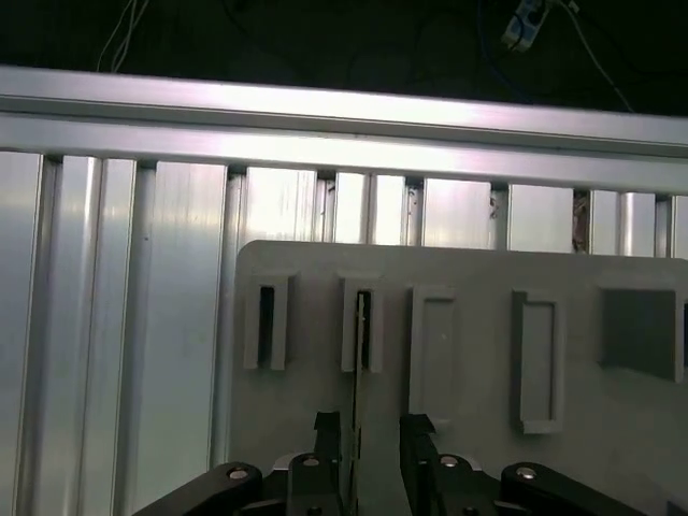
The grey holder tray at 473,270 lies at roughly 18.5 cm from the camera.
The estimated depth of the point at 325,55 from the camera is 103.1 cm.
Measured from the camera, the point at 582,254 is 19.0 cm away.
The distance from the camera to the point at 307,244 is 18.3 cm.
